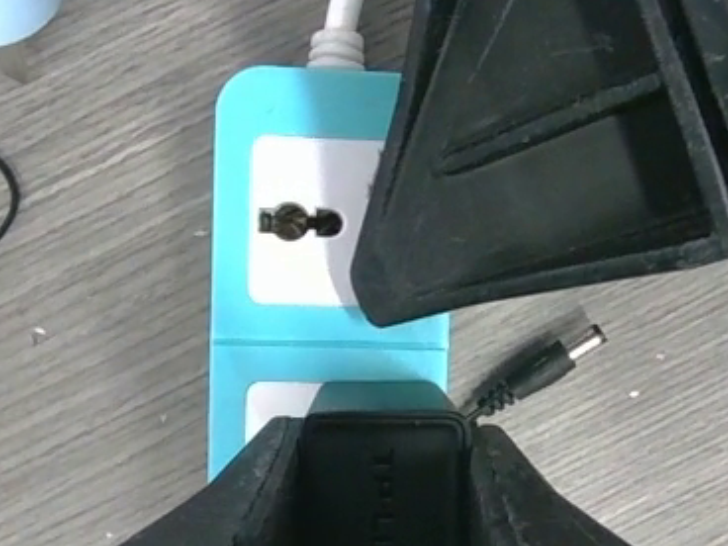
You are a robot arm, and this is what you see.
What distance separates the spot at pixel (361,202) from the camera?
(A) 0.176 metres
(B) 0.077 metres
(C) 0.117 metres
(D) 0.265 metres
(A)
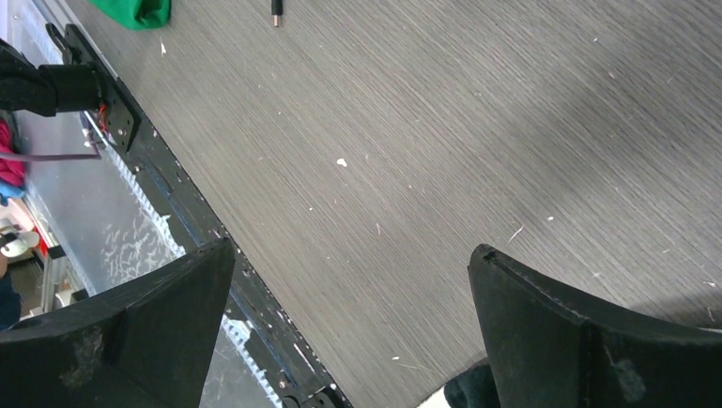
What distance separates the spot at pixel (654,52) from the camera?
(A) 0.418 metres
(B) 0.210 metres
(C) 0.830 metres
(B)
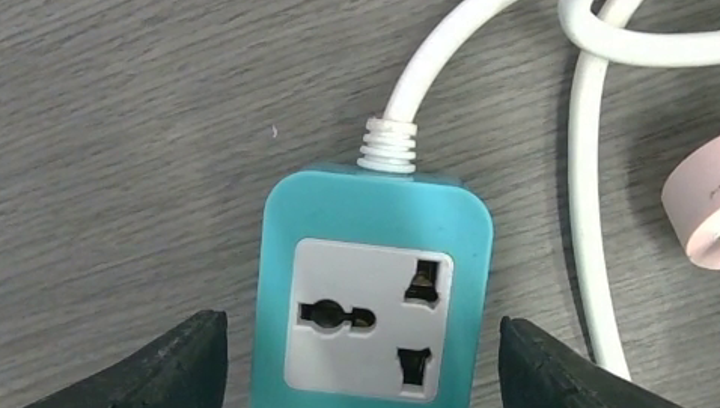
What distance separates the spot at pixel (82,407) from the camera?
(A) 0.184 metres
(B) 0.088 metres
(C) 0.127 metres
(B)
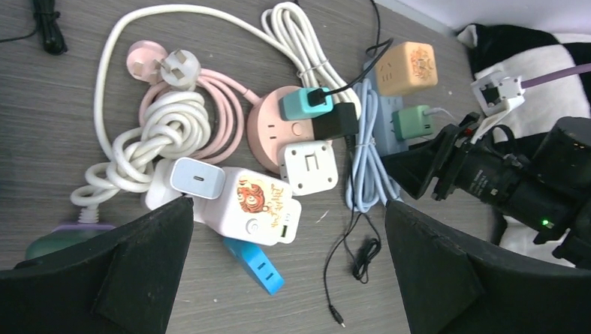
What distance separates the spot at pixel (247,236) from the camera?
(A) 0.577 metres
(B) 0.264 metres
(B)
